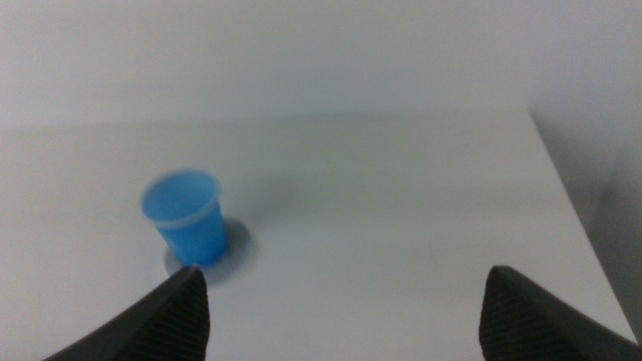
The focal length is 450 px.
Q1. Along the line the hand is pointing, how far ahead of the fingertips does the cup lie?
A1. 286 millimeters

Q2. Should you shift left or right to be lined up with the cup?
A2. left

